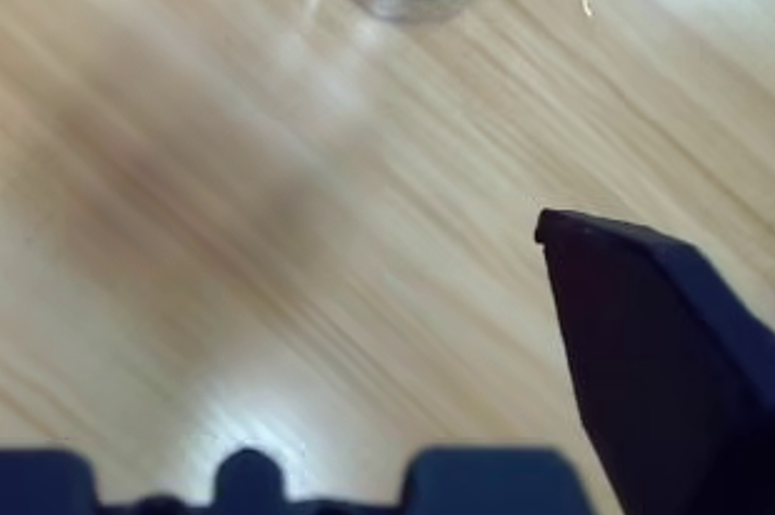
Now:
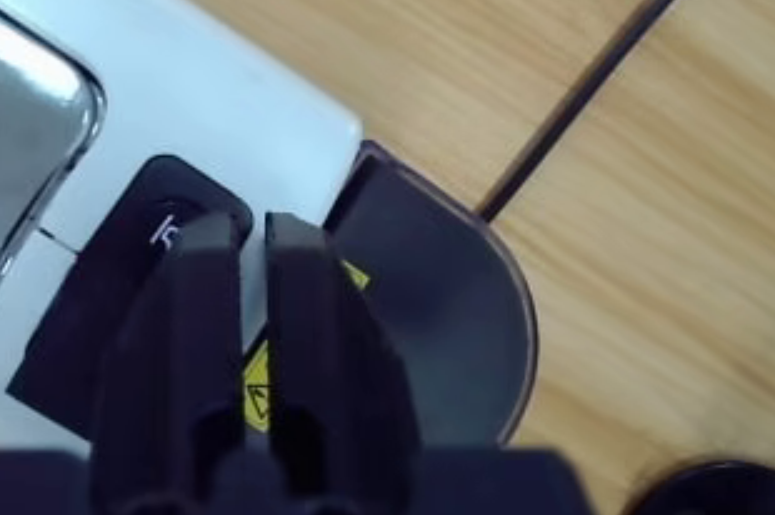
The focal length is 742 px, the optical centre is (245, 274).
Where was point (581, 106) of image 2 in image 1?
out of view
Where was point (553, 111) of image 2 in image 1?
out of view
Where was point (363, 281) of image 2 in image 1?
out of view
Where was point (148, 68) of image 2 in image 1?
out of view
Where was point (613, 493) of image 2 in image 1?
out of view
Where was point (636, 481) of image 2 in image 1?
out of view
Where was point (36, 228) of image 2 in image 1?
out of view
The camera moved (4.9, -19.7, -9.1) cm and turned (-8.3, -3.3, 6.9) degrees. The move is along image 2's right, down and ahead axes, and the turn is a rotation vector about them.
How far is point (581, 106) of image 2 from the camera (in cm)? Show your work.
Match in image 1: out of view, so can't triangulate
Depth ≈ 33.8 cm
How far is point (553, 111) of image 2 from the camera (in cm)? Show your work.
Match in image 1: out of view, so can't triangulate
Depth ≈ 34.1 cm
